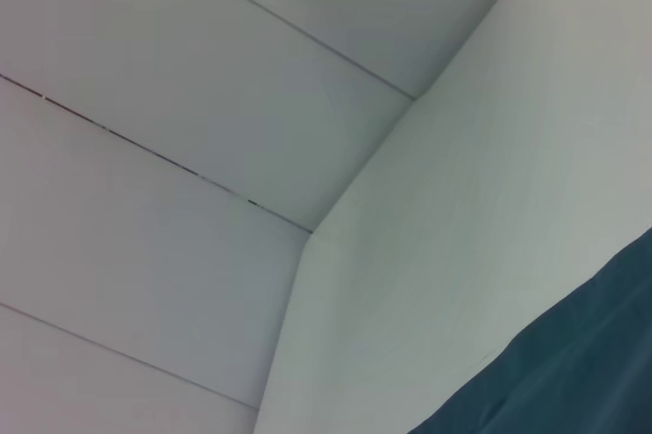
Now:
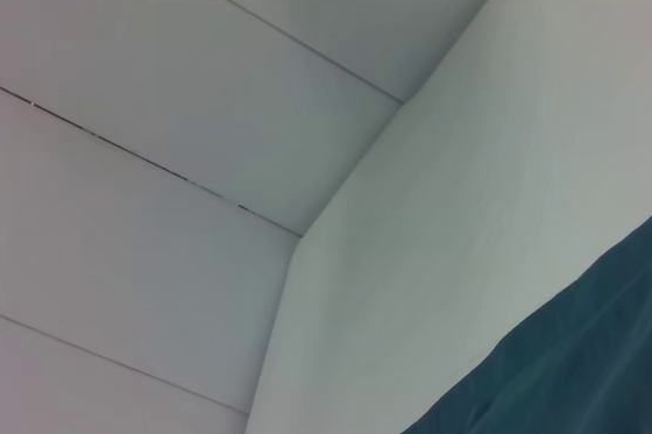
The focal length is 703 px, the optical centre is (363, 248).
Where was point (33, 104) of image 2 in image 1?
[44, 97]
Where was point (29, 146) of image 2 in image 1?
[41, 140]
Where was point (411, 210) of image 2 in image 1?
[422, 206]
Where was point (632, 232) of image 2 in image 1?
[649, 230]
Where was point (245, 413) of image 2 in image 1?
[254, 408]
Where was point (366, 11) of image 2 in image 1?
[378, 6]
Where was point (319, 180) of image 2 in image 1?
[329, 176]
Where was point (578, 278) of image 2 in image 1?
[593, 276]
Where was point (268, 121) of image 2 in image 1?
[278, 116]
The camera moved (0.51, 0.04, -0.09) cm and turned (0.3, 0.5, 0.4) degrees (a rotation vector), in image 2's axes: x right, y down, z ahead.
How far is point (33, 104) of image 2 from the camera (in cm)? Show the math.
In image 1: (44, 97)
Lens distortion: small
With the camera's turn undone = (44, 97) rotated by (-0.3, -0.5, -0.4) degrees = (36, 103)
Parallax in x = 36 − 33 = 3 px, too small to triangulate
Depth by eye ≈ 115.6 cm
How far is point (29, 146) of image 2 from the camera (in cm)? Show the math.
In image 1: (41, 140)
Lens distortion: small
With the camera's turn undone = (41, 140) rotated by (-0.3, -0.5, -0.4) degrees = (33, 146)
Parallax in x = 33 − 29 = 4 px, too small to triangulate
Depth by eye ≈ 112.9 cm
